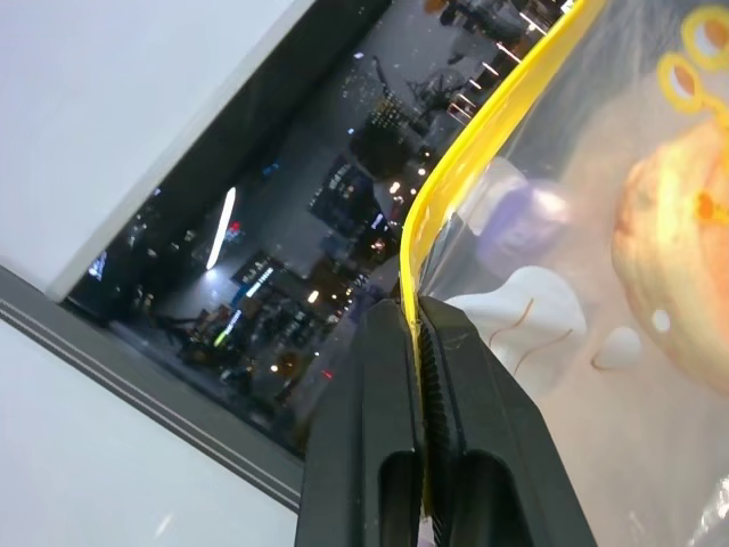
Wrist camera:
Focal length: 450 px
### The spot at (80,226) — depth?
roughly 55.2 cm

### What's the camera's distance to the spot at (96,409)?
roughly 58.2 cm

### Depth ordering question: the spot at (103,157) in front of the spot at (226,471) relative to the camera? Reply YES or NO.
YES

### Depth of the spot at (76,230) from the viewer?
roughly 55.2 cm

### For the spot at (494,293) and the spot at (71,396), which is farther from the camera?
the spot at (71,396)

